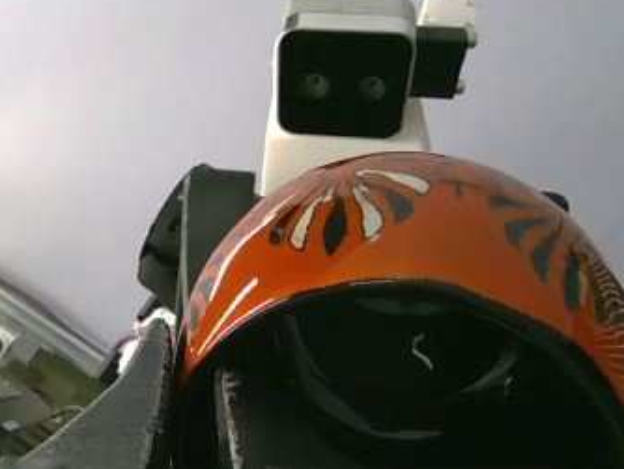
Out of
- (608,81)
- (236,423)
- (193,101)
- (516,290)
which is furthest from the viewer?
(193,101)

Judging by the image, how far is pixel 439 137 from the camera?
30.26 inches

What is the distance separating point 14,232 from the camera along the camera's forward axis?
0.854m

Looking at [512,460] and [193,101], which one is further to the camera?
[193,101]

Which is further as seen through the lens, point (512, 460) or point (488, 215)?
point (512, 460)

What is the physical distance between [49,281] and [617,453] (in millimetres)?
832

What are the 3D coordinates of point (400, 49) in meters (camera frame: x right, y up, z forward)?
(0.026, 0.056, 0.228)

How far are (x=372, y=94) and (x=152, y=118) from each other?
59.2 cm

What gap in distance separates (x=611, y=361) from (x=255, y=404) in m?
0.057

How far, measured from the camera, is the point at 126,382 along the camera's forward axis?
0.108m

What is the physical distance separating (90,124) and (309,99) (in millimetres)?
617

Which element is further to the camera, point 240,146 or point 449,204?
point 240,146

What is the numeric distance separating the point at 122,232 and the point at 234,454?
2.571ft

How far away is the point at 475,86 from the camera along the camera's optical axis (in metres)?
0.749

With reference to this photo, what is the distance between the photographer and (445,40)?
230 millimetres

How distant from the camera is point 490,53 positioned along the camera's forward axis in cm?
73.9

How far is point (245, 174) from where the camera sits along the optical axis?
23.2cm

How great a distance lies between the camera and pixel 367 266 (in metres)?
0.115

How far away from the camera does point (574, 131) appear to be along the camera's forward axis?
2.468ft

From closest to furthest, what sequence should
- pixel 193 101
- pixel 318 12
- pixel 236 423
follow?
pixel 236 423, pixel 318 12, pixel 193 101

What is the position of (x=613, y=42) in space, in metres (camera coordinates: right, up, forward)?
(0.276, 0.178, 0.724)

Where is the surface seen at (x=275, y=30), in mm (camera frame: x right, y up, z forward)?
(-39, 207, 751)

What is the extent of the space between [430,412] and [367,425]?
0.045 ft
